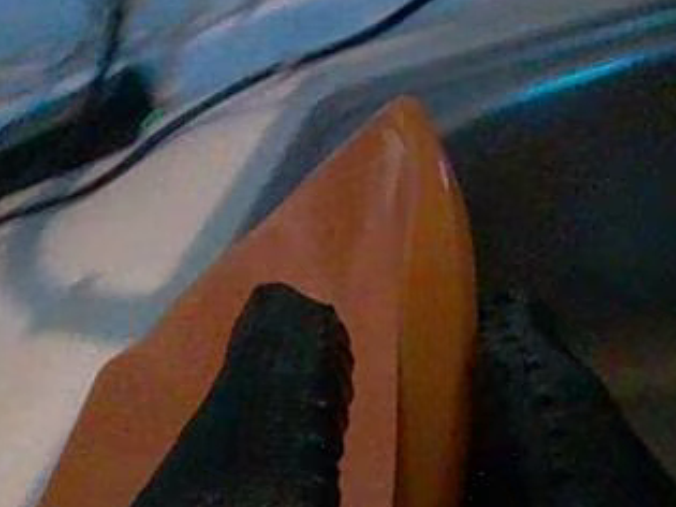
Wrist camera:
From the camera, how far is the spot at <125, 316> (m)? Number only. 0.396
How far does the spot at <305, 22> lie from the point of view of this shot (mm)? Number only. 501
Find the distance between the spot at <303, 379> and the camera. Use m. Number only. 0.076
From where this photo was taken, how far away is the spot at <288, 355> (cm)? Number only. 7.9
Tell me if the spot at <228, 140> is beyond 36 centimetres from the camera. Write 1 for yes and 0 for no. 1
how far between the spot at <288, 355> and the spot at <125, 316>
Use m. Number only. 0.331
